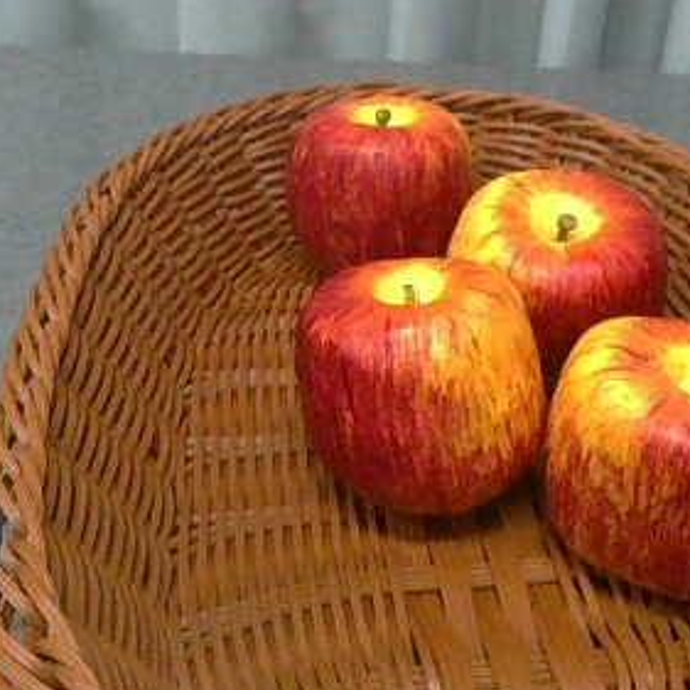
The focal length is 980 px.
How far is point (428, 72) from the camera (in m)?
0.646
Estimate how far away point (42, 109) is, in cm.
56.7
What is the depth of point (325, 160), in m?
0.345
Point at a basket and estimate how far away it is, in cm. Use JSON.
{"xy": [38, 379], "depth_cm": 24.3}
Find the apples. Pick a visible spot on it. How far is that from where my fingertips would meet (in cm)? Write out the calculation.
Where the fingertips would meet: pixel (380, 451), depth: about 10.2 cm
Apples: pixel (416, 379), depth: about 24.8 cm
Forward = object depth - fingertip depth = 24.8 - 10.2 = 14.6 cm
Right of the fingertips: about 2.2 cm
Down from the fingertips: about 1.3 cm
Total distance = sqrt(forward^2 + right^2 + down^2) = sqrt(14.6^2 + 2.2^2 + 1.3^2) = 14.8 cm
